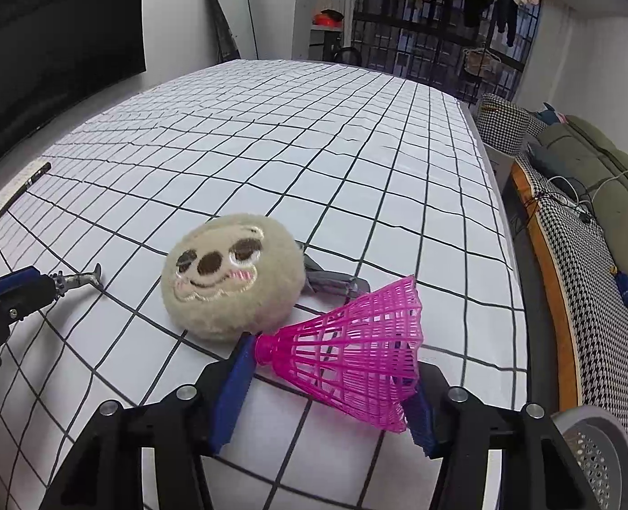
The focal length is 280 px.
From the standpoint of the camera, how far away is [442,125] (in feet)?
1.377

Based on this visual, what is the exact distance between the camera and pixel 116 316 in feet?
0.459

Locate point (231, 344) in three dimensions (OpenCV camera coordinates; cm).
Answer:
(-4.4, 4.7, 13.7)

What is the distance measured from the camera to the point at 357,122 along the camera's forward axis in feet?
1.185

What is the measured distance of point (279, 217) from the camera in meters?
0.208

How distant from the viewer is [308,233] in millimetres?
198

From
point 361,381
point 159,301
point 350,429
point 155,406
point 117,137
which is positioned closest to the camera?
point 155,406

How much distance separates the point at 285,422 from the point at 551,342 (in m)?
0.962

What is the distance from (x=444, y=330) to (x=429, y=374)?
77 millimetres

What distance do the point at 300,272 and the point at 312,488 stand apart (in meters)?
0.101

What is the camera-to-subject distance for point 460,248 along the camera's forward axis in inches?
7.85

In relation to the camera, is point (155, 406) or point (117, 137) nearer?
point (155, 406)

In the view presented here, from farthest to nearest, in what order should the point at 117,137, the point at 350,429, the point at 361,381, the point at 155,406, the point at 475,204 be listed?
the point at 117,137
the point at 475,204
the point at 350,429
the point at 361,381
the point at 155,406

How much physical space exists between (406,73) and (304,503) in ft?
13.014

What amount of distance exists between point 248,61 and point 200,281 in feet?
3.359

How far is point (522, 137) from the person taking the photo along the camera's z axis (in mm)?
1022

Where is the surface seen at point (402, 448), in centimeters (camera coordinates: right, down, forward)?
(4.2, 9.2, 10.4)

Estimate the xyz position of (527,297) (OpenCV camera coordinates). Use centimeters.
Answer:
(89.5, 16.1, 90.4)

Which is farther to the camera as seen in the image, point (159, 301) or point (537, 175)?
point (537, 175)

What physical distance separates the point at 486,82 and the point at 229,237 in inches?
149.39

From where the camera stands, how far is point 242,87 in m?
0.492

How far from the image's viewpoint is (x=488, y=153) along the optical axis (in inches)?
44.51
